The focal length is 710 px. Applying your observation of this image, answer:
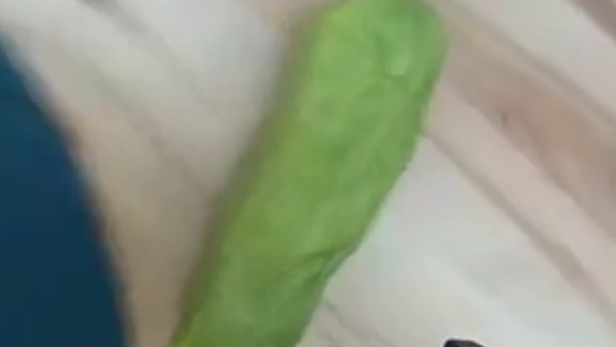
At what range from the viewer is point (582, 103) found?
26.3 centimetres

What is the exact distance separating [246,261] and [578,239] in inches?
5.25

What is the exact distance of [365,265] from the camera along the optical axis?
0.249m

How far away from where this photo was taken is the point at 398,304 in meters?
0.253

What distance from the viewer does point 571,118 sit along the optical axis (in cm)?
26.3

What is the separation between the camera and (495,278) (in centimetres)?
26.2

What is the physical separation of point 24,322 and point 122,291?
0.110ft

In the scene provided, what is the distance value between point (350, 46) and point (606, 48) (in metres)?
0.110

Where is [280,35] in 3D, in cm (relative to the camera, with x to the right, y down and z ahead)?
(-1.0, -4.3, 23.2)

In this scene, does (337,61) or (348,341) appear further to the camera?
(348,341)

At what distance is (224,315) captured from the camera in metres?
0.202

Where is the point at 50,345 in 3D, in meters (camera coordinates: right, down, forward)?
(-0.085, 0.057, 0.220)

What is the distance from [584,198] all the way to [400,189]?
69 millimetres

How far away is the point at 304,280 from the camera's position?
0.670 feet

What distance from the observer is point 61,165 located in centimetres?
21.6

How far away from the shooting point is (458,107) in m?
0.251

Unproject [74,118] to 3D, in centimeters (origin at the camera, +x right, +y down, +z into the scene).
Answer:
(-7.4, -1.8, 21.7)

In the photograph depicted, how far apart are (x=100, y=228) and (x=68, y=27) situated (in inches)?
2.50
